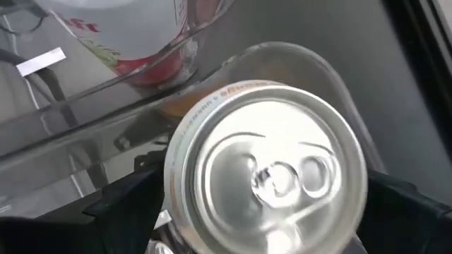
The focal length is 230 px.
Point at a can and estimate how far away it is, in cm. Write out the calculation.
Location: (265, 176)
Endpoints: (164, 167), (364, 167)
Span in pixels = 364 - 164 = 200 px
Real span ≈ 6.8 cm
Depth = focal length × real span / span in pixels = 230 × 6.8 / 200 = 7.8 cm
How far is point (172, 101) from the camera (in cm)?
18.9
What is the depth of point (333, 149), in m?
0.078
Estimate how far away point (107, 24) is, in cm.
8.3
